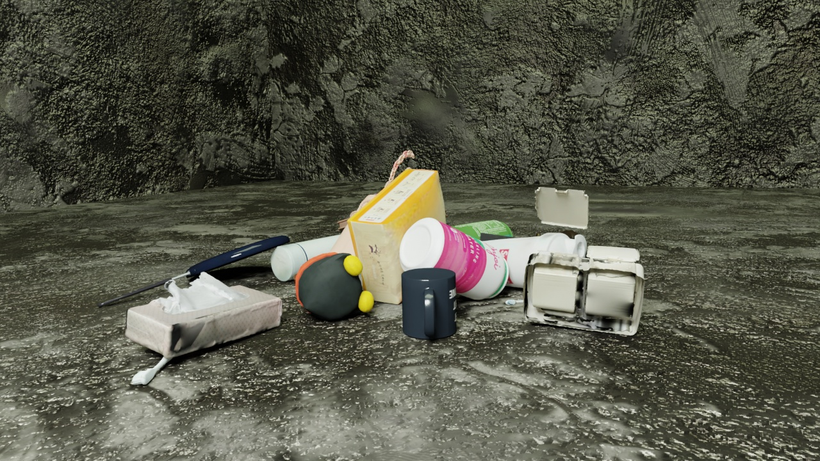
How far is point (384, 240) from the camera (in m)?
0.908
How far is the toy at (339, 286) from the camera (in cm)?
85.2
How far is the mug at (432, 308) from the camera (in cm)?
75.4
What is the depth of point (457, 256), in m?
0.832
